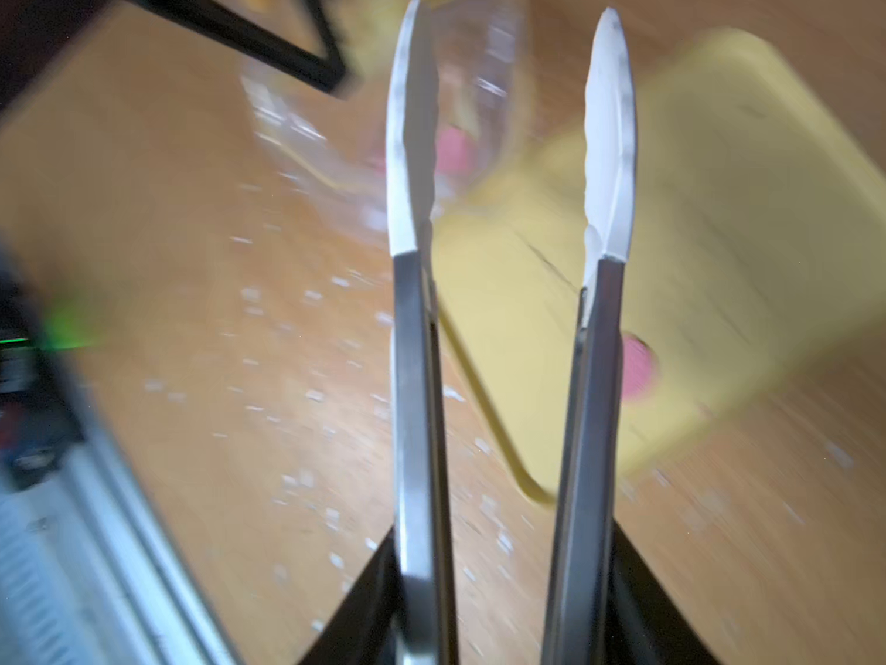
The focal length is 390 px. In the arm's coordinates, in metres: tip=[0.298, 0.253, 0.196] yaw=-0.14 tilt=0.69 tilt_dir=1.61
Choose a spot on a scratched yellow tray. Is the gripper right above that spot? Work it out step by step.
Scratched yellow tray: pixel (781, 246)
Going straight down, the gripper lands at: (496, 534)
Gap right in the image ≈ 0.170 m
Gap up in the image ≈ 0.129 m
Image right, in the arm's axes = (cos(yaw), sin(yaw)) = (cos(-0.14), sin(-0.14)) = (0.990, -0.140)
Image up, in the arm's axes = (-sin(yaw), cos(yaw)) = (0.140, 0.990)
Move = gap right · image right + gap up · image up = 0.170 · (0.990, -0.140) + 0.129 · (0.140, 0.990) = (0.186, 0.104) m
Target = tip + move = (0.298, 0.253) + (0.186, 0.104) = (0.484, 0.357) m
Distance to move = √(0.186² + 0.104²) = 0.213 m
Lined up (within 0.02 m)? 0.213 ≥ 0.02, so no
